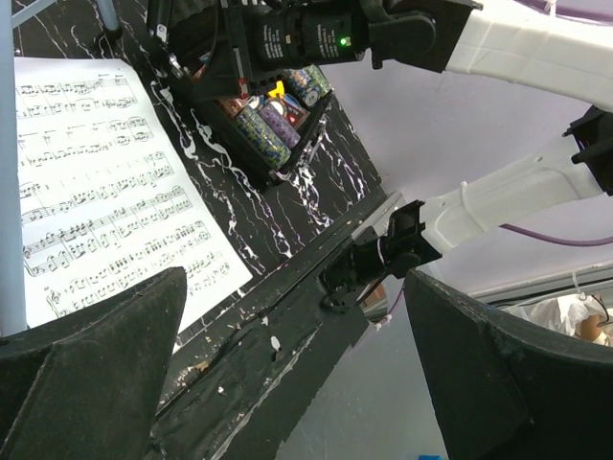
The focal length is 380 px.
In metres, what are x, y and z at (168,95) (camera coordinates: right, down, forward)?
(-0.161, -0.168, 0.456)

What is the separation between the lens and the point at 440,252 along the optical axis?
0.510 m

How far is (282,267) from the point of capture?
500 mm

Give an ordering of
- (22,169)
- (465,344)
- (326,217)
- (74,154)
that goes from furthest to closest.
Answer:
(326,217) → (74,154) → (22,169) → (465,344)

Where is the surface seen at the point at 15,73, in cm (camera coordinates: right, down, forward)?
(-25.4, -14.3, 33.2)

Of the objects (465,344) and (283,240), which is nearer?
(465,344)

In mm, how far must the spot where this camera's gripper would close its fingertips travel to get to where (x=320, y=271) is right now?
409

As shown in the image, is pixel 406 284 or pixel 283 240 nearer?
pixel 406 284

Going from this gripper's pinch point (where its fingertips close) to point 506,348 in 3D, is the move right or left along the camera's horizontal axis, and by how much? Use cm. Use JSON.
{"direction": "right", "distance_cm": 4.5}

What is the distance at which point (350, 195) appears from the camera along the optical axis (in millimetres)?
690

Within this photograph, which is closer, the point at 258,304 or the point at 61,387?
the point at 61,387

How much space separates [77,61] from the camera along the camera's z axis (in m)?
0.381

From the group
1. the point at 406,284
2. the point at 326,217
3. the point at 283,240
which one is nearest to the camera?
the point at 406,284

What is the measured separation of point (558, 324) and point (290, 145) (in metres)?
1.147

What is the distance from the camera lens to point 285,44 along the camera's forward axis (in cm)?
35.8

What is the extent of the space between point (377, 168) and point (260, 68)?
19.36 inches

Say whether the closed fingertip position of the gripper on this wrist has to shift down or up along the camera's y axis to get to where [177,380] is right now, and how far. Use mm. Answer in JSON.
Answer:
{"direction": "down", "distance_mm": 122}

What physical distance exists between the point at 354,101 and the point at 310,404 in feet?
1.980

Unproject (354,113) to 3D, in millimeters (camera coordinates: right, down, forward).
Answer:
(119, -257, 805)

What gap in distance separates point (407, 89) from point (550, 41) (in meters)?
0.436

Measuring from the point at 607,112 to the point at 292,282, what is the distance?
0.394 meters

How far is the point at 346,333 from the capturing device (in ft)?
1.788

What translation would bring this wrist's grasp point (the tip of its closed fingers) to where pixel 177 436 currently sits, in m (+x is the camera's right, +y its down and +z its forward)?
(-0.107, 0.163, 0.182)

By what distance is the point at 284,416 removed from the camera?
0.418m

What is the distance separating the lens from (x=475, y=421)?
0.090 meters

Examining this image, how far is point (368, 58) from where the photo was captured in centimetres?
74.4

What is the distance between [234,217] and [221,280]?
0.284 ft
